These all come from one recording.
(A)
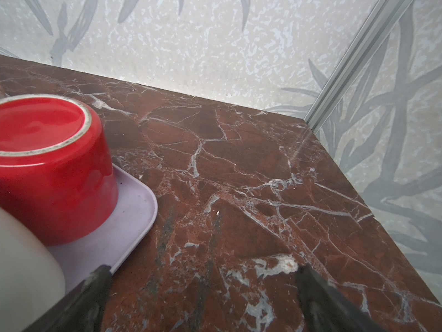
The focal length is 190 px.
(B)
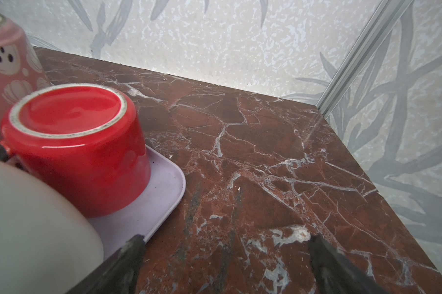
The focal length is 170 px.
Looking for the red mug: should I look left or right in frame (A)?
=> left
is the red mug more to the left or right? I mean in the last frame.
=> left
